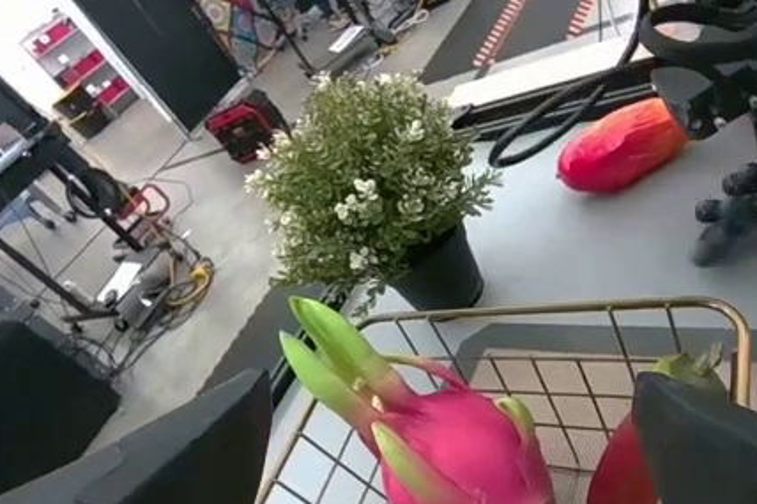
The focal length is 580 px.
Question: From the camera's view, which way should the gripper move to reach the red pepper @ (630, 492): right or left?
Answer: right

Question: Suppose the image is cut down the middle and the two halves trade places. Would the red pepper @ (630, 492) then sit in the right-hand half?
Answer: no

